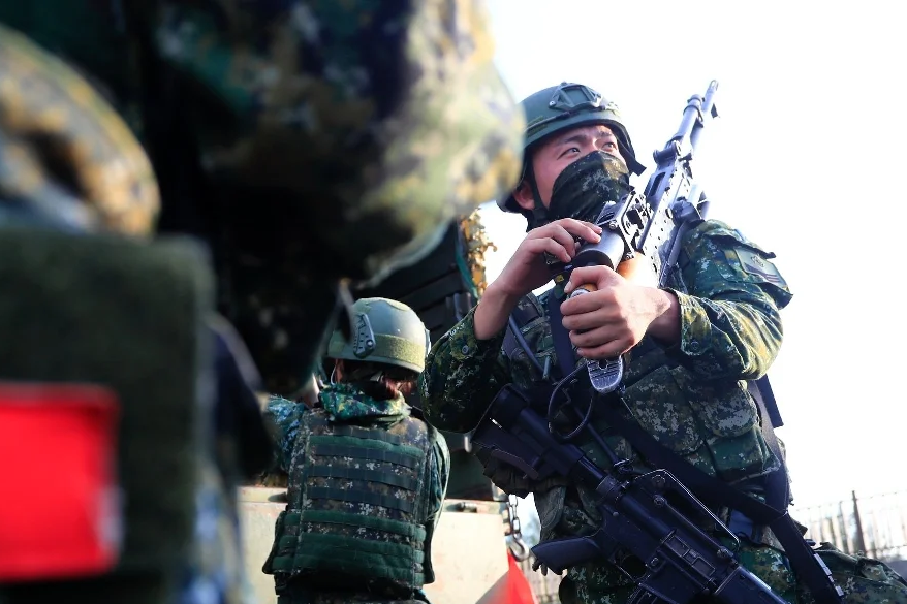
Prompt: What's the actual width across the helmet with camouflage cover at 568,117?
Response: 0.23 meters

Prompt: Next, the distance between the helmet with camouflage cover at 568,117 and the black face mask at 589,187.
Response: 0.15 meters

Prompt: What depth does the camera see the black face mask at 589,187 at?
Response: 2.74 meters

